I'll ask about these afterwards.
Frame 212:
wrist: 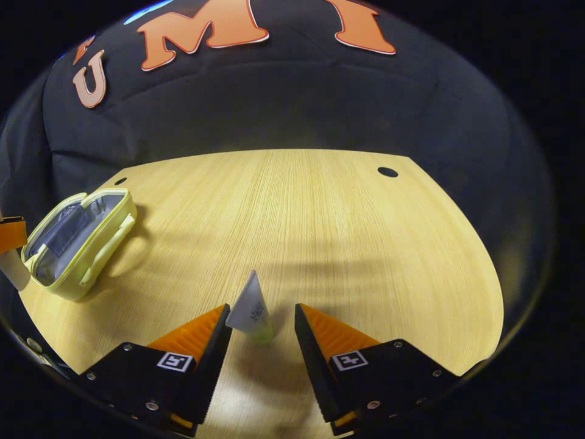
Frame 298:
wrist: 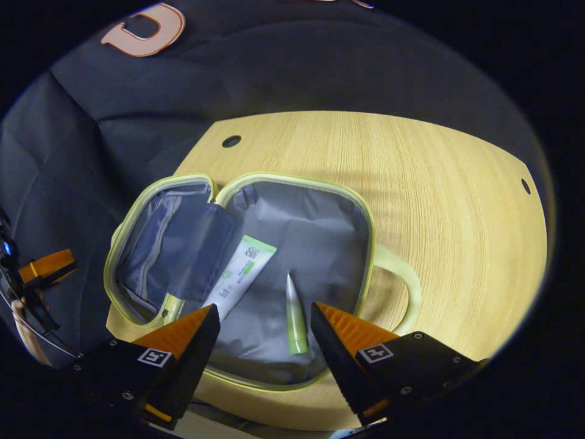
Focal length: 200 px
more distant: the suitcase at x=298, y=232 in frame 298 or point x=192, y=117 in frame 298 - point x=192, y=117 in frame 298
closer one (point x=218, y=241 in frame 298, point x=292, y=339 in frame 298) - point x=292, y=339 in frame 298
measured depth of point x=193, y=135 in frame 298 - 527 mm
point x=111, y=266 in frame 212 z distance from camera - 229 mm
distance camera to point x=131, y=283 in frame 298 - 242 mm
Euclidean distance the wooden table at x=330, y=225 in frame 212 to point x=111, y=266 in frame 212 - 401 mm
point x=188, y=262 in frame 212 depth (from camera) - 253 mm
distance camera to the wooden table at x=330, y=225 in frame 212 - 307 mm
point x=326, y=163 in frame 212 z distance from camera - 477 mm
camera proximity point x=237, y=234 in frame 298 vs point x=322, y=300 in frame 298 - point x=322, y=300 in frame 298
